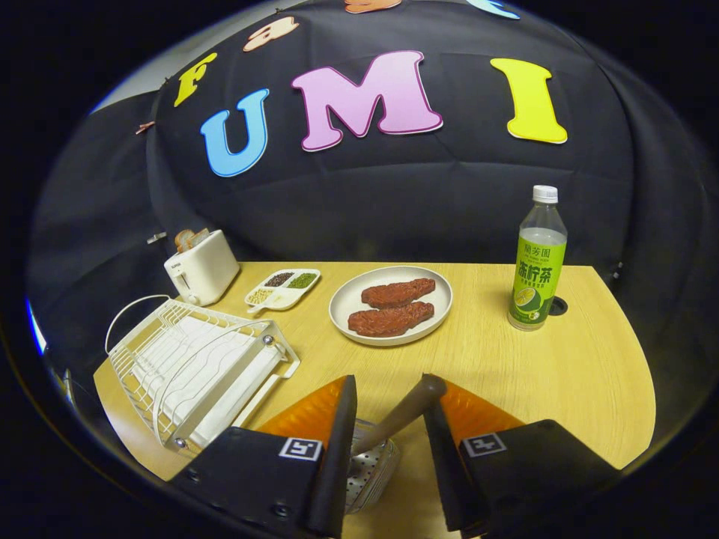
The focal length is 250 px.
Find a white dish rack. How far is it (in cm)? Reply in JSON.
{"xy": [197, 358], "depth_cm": 32.8}
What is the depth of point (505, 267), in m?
0.46
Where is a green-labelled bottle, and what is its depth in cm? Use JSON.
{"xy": [543, 234], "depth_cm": 23.1}
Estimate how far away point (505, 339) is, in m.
0.29
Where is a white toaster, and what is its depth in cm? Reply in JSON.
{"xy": [204, 266], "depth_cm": 47.5}
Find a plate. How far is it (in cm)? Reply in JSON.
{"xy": [347, 304], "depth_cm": 41.3}
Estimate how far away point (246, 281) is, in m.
0.60
